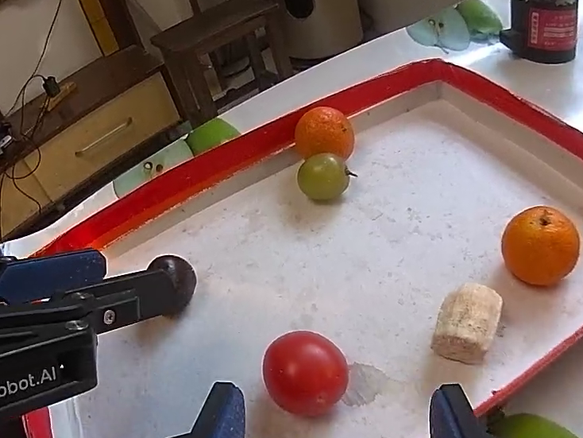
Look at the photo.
To swap the places of the red tomato at 305,369 and the orange at 539,240, which way in the image must the red tomato at 305,369 move, right or left? Answer in JSON.
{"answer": "right"}
Suppose the planner flips the frame vertically. Which side, right or left, holds the orange at 539,240? Answer in JSON.
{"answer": "right"}
In standard image coordinates, where y grows downward, which of the red tomato at 305,369 or the orange at 539,240 has the larger y value? Answer in JSON.
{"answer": "the red tomato"}
